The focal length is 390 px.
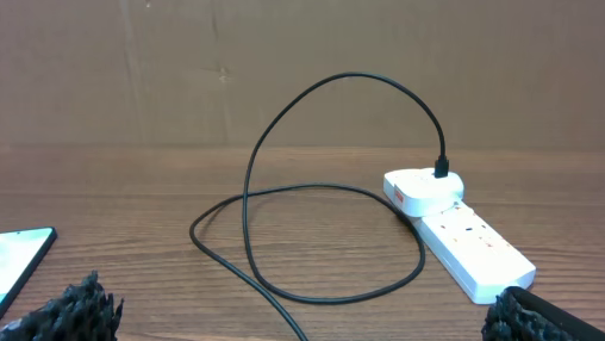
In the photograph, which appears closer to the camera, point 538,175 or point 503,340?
point 503,340

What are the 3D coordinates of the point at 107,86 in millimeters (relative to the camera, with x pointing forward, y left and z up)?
(627, 314, 136)

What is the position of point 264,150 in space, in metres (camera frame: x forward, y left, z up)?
(0.625, 0.060, 0.032)

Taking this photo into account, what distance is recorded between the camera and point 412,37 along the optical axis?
21.89 inches

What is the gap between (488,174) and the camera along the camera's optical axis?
0.531 meters

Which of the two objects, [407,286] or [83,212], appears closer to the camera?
[407,286]

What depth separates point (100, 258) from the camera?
39.8cm

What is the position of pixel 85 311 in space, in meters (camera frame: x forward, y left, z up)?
(0.083, 0.046, -0.030)

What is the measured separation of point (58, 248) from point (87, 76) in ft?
1.062

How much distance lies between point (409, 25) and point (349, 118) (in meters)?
0.163

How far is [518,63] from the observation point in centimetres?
55.8

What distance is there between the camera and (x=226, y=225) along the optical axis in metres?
0.442

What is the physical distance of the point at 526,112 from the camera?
58.8 cm

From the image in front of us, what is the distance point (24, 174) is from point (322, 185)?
1.451 ft

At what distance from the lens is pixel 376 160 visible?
580 millimetres

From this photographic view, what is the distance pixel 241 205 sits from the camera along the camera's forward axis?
481 millimetres

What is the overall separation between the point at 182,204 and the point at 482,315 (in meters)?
0.351

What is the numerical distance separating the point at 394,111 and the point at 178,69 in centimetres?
34.6

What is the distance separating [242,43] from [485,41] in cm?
35.7

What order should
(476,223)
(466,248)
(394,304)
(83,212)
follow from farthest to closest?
1. (83,212)
2. (476,223)
3. (466,248)
4. (394,304)

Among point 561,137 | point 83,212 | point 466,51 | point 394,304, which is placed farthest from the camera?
point 561,137

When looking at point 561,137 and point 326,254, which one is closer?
point 326,254

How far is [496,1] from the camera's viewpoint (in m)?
0.526
